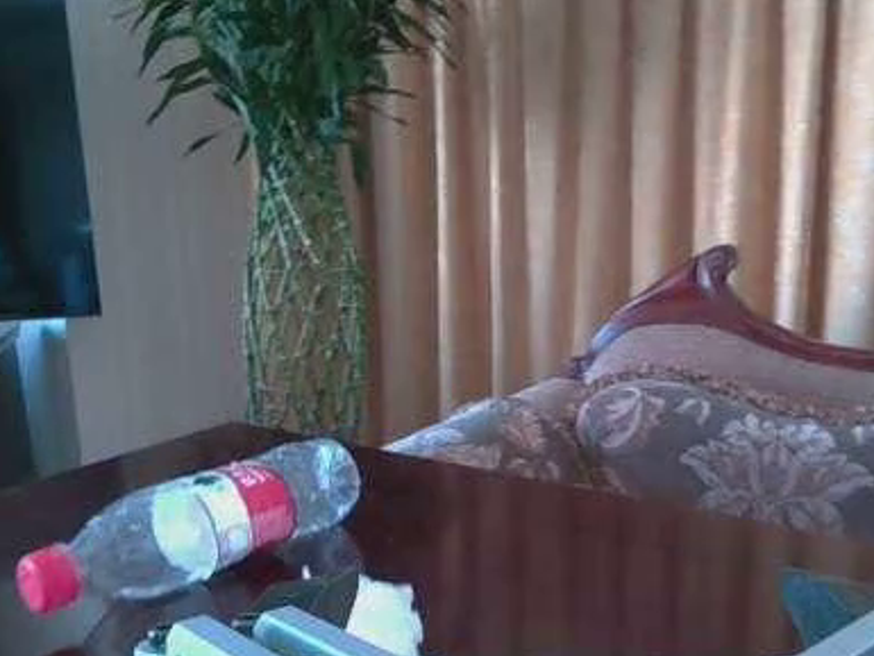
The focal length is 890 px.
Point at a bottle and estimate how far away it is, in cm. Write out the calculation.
Pixel: (162, 539)
Edge pixels: (20, 593), (354, 463)
Size in pixels = sqrt((354 - 20)**2 + (593 - 463)**2) = 358 px
Actual size ~ 20.9 cm
Depth = focal length * actual size / size in pixels = 890 * 20.9 / 358 = 52.0 cm
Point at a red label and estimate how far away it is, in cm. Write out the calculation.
Pixel: (262, 489)
Edge pixels: (247, 464), (281, 541)
Size in pixels = sqrt((281 - 247)**2 + (541 - 464)**2) = 84 px
Actual size ~ 5.1 cm
Depth = focal length * actual size / size in pixels = 890 * 5.1 / 84 = 54.0 cm
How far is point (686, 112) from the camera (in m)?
2.34
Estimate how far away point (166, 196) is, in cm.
278.1
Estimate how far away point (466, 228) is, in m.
2.73
